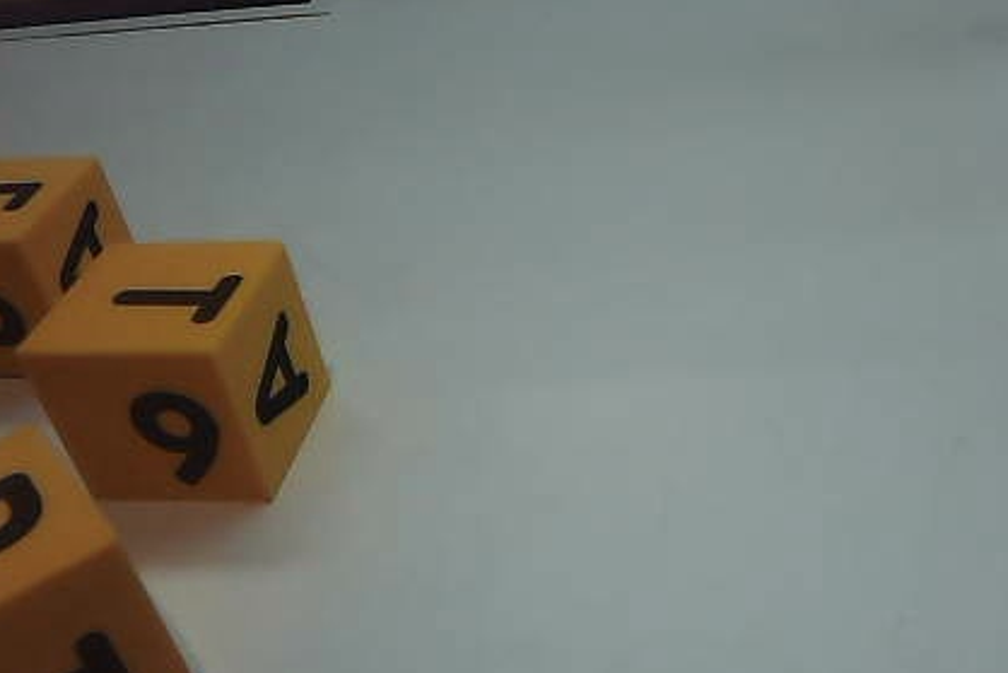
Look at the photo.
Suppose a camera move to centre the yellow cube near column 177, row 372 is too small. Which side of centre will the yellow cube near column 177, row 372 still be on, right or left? left
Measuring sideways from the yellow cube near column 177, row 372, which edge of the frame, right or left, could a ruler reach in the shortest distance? left
